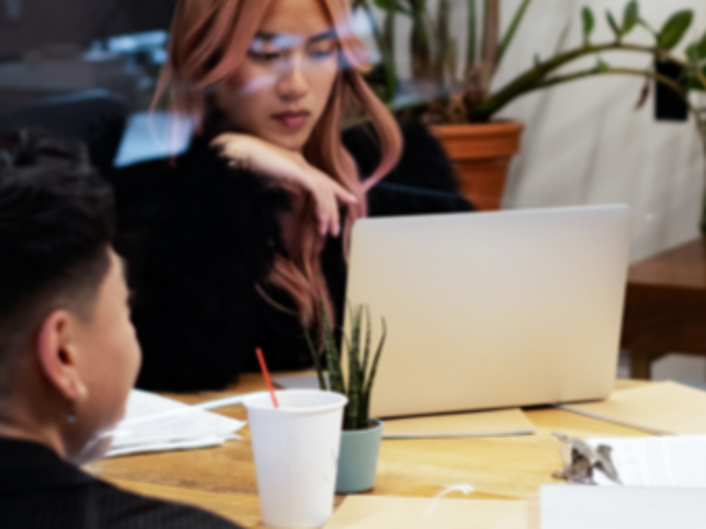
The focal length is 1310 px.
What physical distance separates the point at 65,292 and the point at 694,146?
71.9 inches

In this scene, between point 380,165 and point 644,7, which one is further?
point 644,7

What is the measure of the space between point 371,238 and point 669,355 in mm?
981

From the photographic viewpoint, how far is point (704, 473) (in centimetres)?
123

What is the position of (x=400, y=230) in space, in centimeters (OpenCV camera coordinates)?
(5, -4, 139)

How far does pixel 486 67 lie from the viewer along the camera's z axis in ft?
7.74

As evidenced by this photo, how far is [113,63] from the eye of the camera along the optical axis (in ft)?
4.02

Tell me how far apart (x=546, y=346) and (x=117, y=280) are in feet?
2.08

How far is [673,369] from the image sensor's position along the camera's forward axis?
2218 millimetres

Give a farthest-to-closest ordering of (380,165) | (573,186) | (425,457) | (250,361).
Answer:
(573,186) → (380,165) → (250,361) → (425,457)

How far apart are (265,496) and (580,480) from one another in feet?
1.01

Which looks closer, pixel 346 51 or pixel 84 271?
pixel 84 271

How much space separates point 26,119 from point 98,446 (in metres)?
0.27

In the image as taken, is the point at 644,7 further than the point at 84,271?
Yes

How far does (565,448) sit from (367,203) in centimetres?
76

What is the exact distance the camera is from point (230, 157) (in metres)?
1.56

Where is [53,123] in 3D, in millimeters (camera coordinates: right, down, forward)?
(-231, -111, 1076)

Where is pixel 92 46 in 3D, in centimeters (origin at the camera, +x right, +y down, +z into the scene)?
(-23, -19, 121)

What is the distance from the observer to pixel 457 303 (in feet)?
4.65

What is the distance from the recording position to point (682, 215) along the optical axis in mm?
2460

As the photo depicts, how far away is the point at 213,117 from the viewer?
1564mm

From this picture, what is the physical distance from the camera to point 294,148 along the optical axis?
5.64 feet

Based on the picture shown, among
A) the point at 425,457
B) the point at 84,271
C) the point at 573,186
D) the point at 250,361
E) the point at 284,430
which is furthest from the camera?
the point at 573,186
